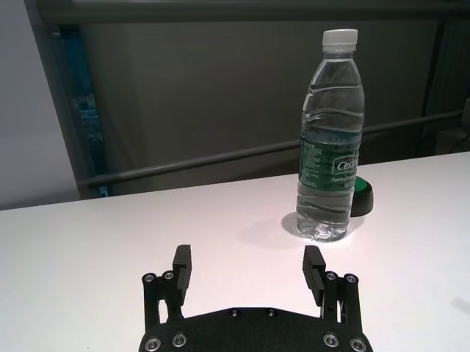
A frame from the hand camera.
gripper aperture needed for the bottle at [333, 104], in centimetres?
about 5.8 centimetres
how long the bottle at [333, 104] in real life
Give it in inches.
about 8.5 inches
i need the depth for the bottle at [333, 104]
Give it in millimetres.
about 269 millimetres
